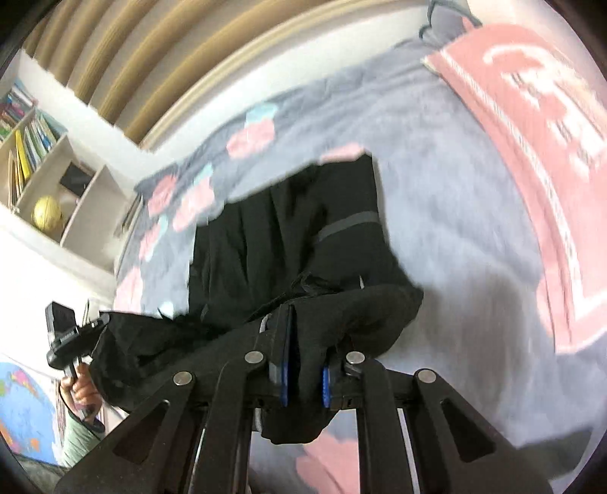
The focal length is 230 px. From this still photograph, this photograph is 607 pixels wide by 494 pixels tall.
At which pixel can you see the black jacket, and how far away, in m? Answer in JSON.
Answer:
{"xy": [288, 236], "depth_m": 0.392}

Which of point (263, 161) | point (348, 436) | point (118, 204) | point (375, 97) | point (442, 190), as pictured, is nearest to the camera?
point (348, 436)

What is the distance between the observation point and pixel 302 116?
62.9 centimetres

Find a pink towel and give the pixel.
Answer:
[531, 133]

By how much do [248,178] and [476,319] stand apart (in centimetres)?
63.7

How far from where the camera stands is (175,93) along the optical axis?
645 millimetres

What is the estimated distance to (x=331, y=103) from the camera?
1.904 ft

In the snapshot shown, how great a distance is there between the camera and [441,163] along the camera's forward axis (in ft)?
1.134

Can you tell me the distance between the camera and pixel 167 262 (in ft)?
2.263

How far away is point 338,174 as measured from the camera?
43.7cm

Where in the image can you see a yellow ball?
[47,213]

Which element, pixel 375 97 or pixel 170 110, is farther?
pixel 170 110

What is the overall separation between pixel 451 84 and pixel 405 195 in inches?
13.43

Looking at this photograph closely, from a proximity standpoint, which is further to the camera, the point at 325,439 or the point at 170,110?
the point at 170,110

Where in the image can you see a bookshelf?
(46, 160)

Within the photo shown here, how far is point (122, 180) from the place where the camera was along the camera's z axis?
3.425 ft

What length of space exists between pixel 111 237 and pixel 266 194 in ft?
4.059

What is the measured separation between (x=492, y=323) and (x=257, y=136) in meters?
0.797

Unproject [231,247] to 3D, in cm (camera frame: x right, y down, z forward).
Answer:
(-13.5, -1.0, 43.1)

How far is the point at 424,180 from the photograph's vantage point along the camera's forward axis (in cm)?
35.4

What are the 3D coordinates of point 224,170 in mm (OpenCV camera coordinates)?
(-268, -279, 735)
